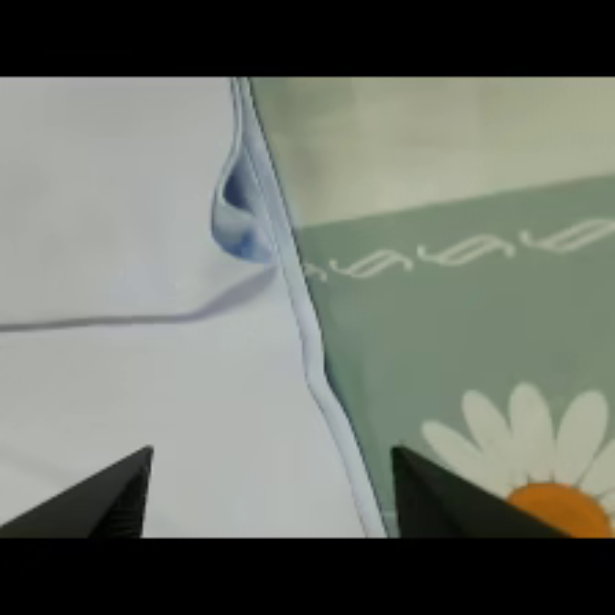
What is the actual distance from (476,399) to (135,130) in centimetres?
18.7

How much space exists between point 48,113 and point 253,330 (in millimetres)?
143

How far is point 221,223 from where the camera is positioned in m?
0.279

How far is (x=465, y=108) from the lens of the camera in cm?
21.6

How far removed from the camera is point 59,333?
0.356 m

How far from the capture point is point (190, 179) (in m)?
0.277

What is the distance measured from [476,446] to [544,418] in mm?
30

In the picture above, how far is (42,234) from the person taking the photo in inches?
13.08

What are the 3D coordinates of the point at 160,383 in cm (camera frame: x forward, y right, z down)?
(33.3, -5.6, 2.2)

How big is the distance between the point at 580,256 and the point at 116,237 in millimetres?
205

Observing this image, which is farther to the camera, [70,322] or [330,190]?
[70,322]

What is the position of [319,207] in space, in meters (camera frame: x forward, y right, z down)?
(0.255, 0.021, -0.055)

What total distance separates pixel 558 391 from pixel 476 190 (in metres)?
0.082

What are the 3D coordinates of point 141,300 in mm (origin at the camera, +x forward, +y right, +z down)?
(317, -63, -21)

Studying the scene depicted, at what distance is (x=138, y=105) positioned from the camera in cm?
27.5

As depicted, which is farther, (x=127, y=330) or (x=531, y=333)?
(x=127, y=330)

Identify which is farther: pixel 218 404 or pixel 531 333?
pixel 218 404

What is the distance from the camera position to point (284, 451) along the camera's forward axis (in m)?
0.310

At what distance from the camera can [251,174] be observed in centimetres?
26.4

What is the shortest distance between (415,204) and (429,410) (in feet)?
0.283

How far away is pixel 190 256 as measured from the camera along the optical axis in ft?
0.960
